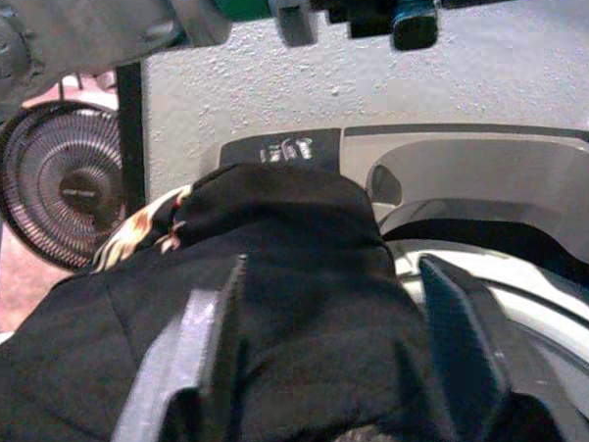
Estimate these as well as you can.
**Do you think point (423, 10) or point (69, 301) is closer to the camera?**
Point (423, 10).

**From this vantage point, how far off is point (123, 298)? No need to be exact. Don't use digits.**
One hundred seventy-six millimetres.

**Please report the distance between the lens and point (388, 92). No need to be exact. Don't use digits.**
Five hundred fifty-three millimetres.

**Estimate depth: point (522, 82). No need to be exact. Don't use digits.**
Five hundred twenty-one millimetres.

**So how far away from us is point (504, 201) in this picture? No need to be exact. Don't use digits.**
Four hundred twenty-four millimetres.

**Point (62, 291) closer than 100 millimetres to the lens?**
No.

